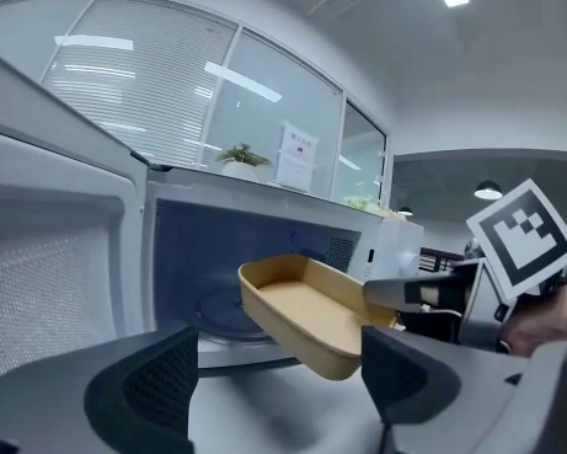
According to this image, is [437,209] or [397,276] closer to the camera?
[397,276]

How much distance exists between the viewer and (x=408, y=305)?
0.137 metres

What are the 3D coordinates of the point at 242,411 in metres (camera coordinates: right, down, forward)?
(-0.046, 0.211, 0.152)

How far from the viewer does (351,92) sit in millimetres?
1664

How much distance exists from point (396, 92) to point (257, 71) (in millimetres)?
2357

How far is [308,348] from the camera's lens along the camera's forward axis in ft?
0.419

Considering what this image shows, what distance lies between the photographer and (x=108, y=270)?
10.6cm

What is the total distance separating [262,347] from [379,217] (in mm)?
270

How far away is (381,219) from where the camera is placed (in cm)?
29.4

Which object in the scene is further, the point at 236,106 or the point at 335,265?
the point at 236,106

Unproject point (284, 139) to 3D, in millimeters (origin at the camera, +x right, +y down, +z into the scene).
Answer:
(10, -641, 1301)

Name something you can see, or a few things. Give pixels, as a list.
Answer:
- round glass turntable (223,309)

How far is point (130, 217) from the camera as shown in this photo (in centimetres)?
12.3

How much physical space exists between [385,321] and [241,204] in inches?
7.87

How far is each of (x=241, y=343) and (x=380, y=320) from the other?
0.178 m

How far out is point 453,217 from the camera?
329.2cm

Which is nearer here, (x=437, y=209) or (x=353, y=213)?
(x=353, y=213)

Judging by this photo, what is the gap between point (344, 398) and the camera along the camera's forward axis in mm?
187
